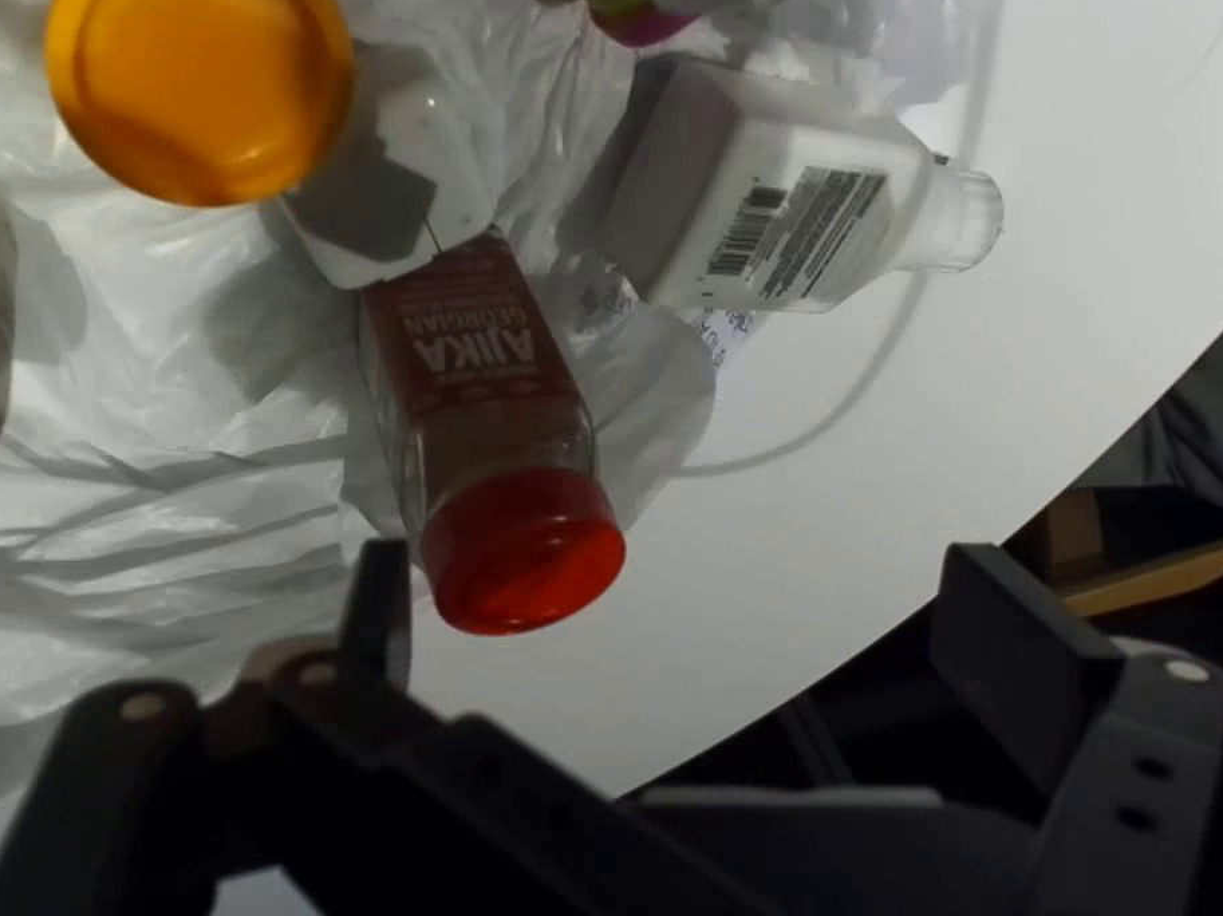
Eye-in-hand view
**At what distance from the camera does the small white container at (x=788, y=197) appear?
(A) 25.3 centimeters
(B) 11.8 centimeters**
(A)

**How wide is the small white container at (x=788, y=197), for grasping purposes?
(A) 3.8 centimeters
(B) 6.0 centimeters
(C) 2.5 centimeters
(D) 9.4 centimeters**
(B)

